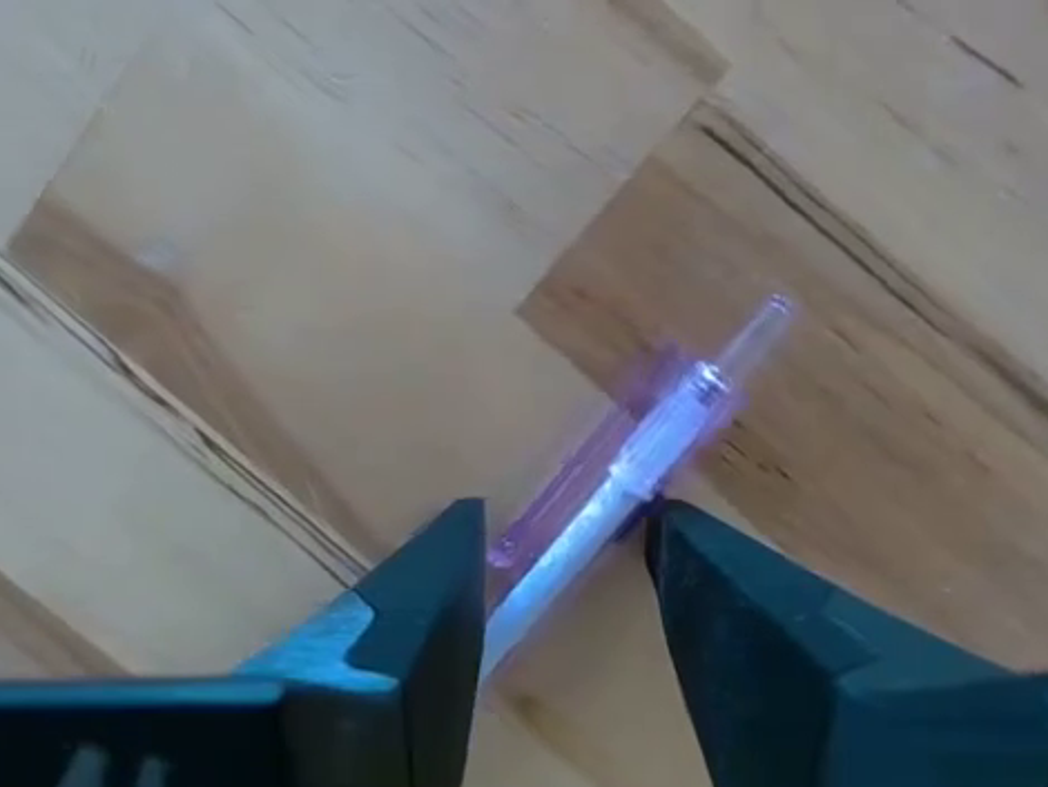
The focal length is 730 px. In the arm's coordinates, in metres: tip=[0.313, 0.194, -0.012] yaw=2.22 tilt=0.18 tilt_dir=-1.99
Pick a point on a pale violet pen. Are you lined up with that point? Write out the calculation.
Pale violet pen: pixel (616, 471)
Spot straight below the gripper: (583, 525)
Error right in the image ≈ 0.004 m
Error up in the image ≈ 0.011 m
Image right, in the arm's axes = (cos(yaw), sin(yaw)) = (cos(2.22), sin(2.22)) = (-0.605, 0.797)
Image up, in the arm's axes = (-sin(yaw), cos(yaw)) = (-0.797, -0.605)
Move = error right × image right + error up × image up = 0.004 × (-0.605, 0.797) + 0.011 × (-0.797, -0.605) = (-0.011, -0.003) m
Goal = tip + move = (0.313, 0.194) + (-0.011, -0.003) = (0.302, 0.191) m
Length of the move = √((-0.011)² + (-0.003)²) = 0.011 m
Lined up (within 0.02 m)? 0.011 < 0.02, so yes
